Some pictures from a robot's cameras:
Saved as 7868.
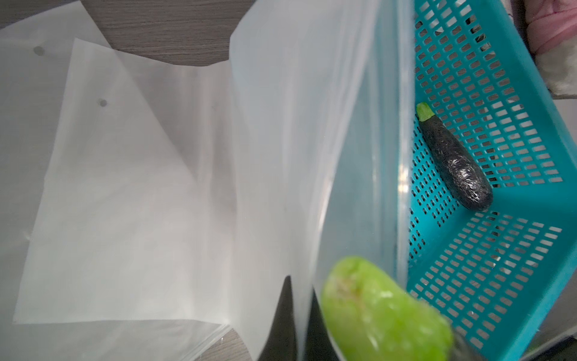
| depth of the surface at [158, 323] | 20.2 cm |
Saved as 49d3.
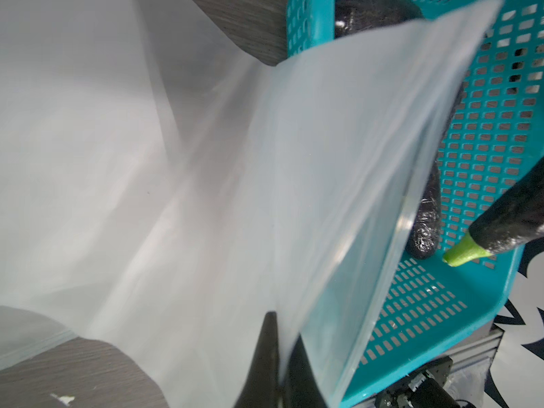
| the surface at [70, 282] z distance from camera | 18.0 cm |
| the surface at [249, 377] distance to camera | 6.5 cm |
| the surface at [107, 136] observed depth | 16.2 cm |
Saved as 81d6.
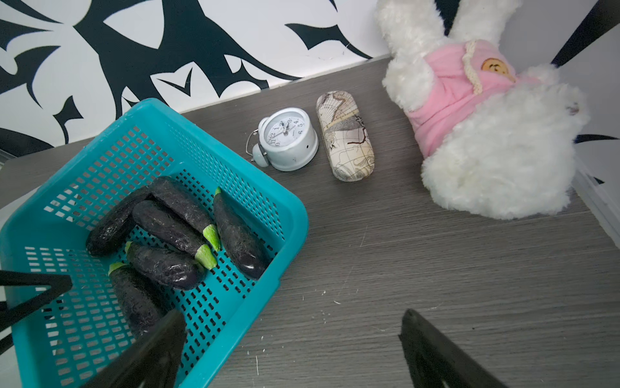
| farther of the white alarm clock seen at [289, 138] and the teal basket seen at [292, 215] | the white alarm clock |
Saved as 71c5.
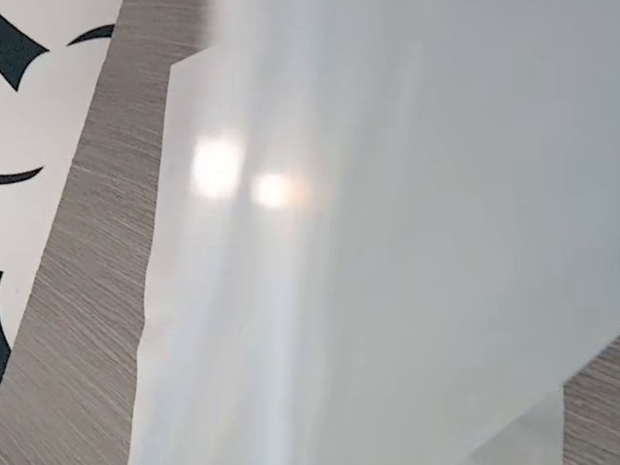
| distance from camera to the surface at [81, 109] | 55.6 cm |
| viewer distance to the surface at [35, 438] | 43.4 cm |
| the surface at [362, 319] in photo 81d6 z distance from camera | 23.6 cm |
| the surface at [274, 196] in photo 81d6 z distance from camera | 20.9 cm |
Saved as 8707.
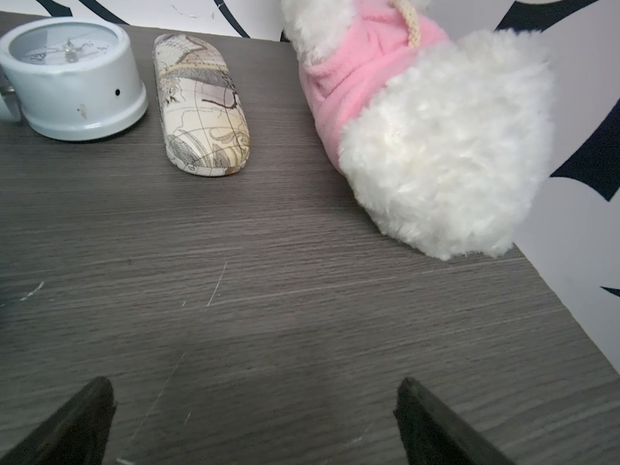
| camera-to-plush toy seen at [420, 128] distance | 15.1 cm |
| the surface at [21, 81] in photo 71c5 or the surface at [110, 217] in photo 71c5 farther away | the surface at [21, 81] in photo 71c5 |
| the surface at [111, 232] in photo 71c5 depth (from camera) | 43.5 cm |
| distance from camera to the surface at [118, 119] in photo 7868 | 20.2 cm |
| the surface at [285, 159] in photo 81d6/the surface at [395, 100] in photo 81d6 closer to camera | the surface at [395, 100] in photo 81d6 |
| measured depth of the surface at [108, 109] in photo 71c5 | 46.9 cm |
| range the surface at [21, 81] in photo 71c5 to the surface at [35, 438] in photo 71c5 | 27.3 cm |
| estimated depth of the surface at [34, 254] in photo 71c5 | 54.9 cm |
